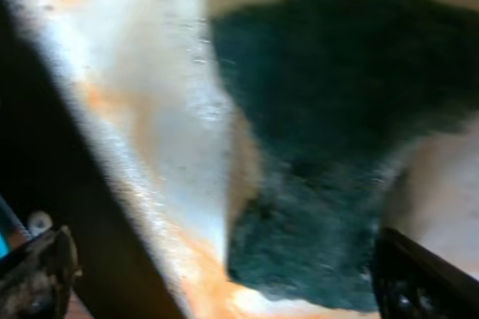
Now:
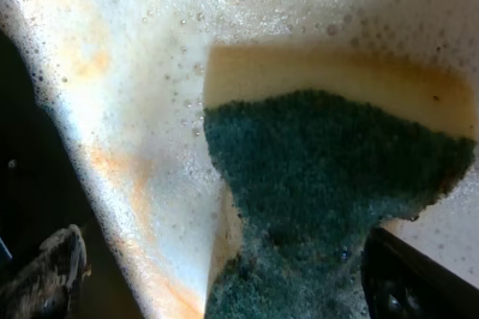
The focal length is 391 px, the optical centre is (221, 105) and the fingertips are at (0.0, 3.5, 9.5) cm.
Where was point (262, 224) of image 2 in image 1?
[283, 155]
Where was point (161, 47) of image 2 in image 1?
out of view
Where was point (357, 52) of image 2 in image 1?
out of view
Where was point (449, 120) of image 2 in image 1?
out of view
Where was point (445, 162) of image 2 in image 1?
out of view
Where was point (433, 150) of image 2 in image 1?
out of view
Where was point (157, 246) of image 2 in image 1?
[166, 192]
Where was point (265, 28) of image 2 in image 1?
out of view
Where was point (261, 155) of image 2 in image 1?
[277, 70]
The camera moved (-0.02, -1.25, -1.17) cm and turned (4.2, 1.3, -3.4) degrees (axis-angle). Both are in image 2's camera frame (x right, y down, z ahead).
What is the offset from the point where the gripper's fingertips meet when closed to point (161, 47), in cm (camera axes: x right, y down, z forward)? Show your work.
Same point in image 1: out of view, so can't triangulate
Depth by eye ≈ 9.9 cm
Right of the camera = (x - centre x) × depth / focal length = (161 - 221) × 9.9 / 391 = -1.5 cm
Down from the camera = (y - centre y) × depth / focal length = (47 - 105) × 9.9 / 391 = -1.5 cm
Offset = (right, down, depth) - fingertips = (-1.5, -1.5, 9.9) - (0.0, 3.5, 9.5) = (-1.5, -5.0, 0.4) cm
Between the fingers? no
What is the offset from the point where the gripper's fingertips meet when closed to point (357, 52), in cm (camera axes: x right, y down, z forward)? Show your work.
Same point in image 1: out of view, so can't triangulate
Depth by eye ≈ 8.6 cm
Right of the camera = (x - centre x) × depth / focal length = (357 - 221) × 8.6 / 391 = 3.0 cm
Down from the camera = (y - centre y) × depth / focal length = (52 - 105) × 8.6 / 391 = -1.2 cm
Offset = (right, down, depth) - fingertips = (3.0, -1.2, 8.6) - (0.0, 3.5, 9.5) = (3.0, -4.7, -0.9) cm
Between the fingers? no
